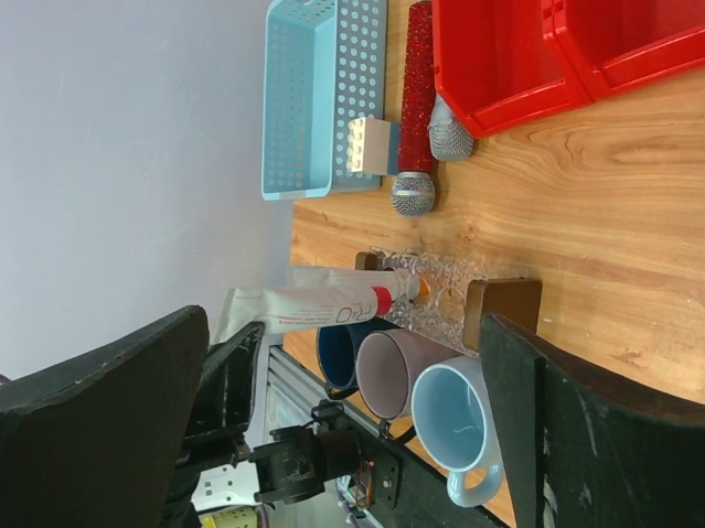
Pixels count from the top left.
(1) I'm wondering how far the spot at pixel (81, 39) is from the spot at pixel (574, 120). Answer in m.
Solution: Around 0.659 meters.
(2) I'm wondering how far the spot at pixel (503, 284) is from the spot at pixel (594, 152). Answer in m.
Solution: Around 0.131 meters.
(3) I'm wondering how far the spot at pixel (485, 179) is from the spot at pixel (298, 85). Answer in m.
Solution: Around 0.406 meters.
(4) The spot at pixel (485, 179) or the spot at pixel (81, 39), which one's closer?
Solution: The spot at pixel (485, 179).
(5) Is the spot at pixel (446, 348) farther from the camera than the spot at pixel (594, 152), or is it the other way around?
Solution: the spot at pixel (446, 348)
